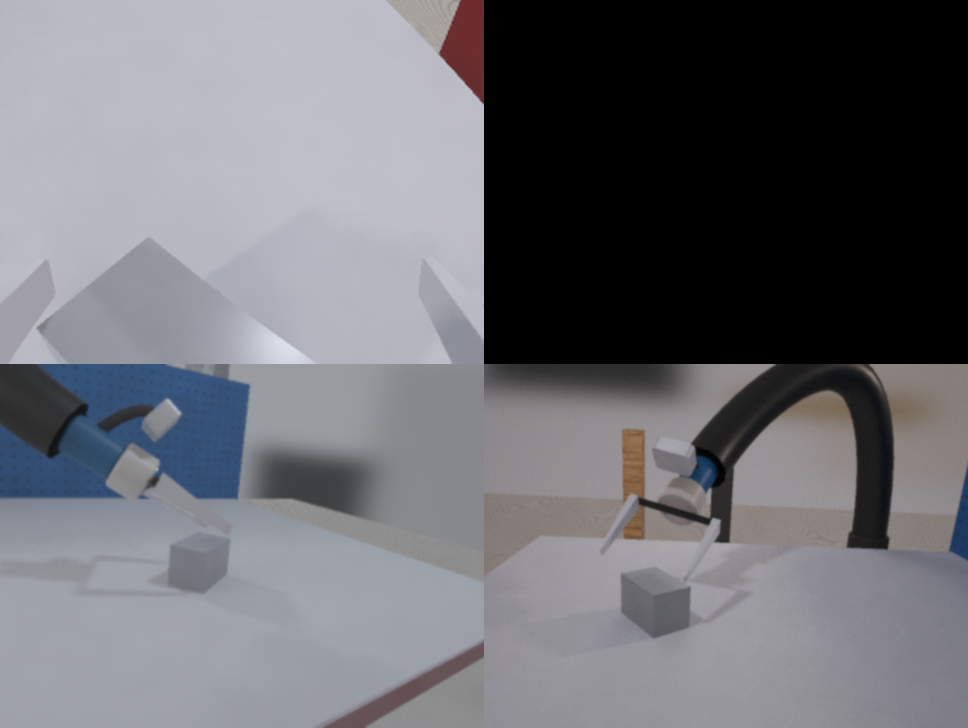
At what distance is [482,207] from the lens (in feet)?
0.888

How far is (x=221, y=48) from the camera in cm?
35.4

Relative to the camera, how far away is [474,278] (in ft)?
0.765

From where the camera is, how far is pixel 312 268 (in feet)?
0.752

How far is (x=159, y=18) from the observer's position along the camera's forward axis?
1.235 ft

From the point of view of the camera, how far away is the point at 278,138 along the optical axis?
0.955 feet

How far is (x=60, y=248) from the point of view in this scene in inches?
8.62

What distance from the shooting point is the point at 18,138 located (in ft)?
0.865

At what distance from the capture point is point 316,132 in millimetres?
299
